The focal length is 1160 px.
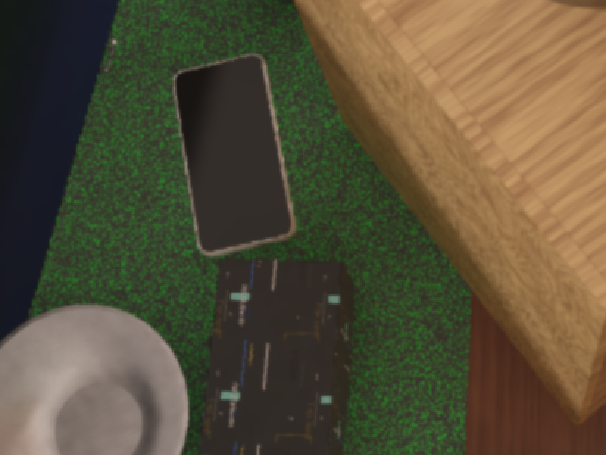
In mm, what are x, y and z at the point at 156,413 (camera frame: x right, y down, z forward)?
(-97, 123, 782)

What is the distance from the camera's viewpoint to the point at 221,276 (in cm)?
74.5

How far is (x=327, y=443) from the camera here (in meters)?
0.70

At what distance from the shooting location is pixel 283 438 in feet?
2.32

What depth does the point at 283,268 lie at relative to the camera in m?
0.74

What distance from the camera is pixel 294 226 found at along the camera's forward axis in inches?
31.65

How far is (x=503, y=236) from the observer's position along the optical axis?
0.53 m

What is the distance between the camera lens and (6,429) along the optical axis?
30.86 inches

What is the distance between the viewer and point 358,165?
32.08 inches

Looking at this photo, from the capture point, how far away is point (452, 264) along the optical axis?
781mm
